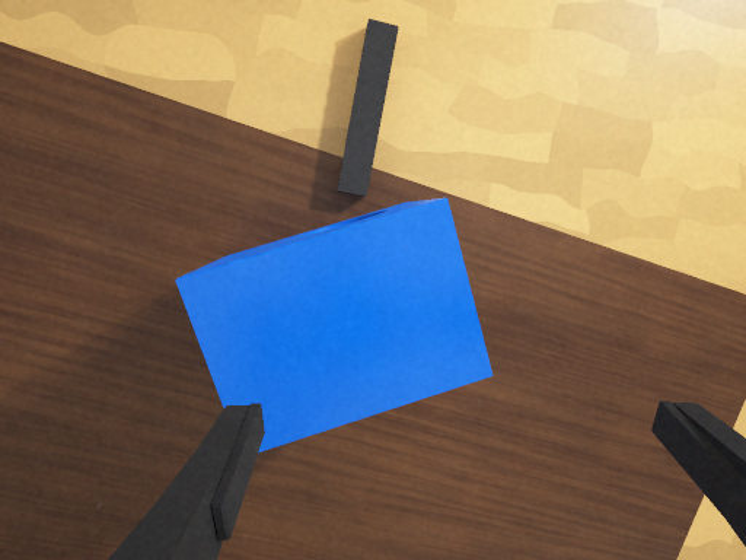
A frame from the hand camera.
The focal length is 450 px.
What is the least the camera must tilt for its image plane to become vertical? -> 79 degrees
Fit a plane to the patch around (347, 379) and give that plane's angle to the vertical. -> 90 degrees
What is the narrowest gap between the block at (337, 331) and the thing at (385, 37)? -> 0.7 cm
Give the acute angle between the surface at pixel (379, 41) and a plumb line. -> 90 degrees
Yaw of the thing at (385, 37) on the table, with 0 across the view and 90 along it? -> 79 degrees
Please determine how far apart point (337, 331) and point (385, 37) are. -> 11.7 cm
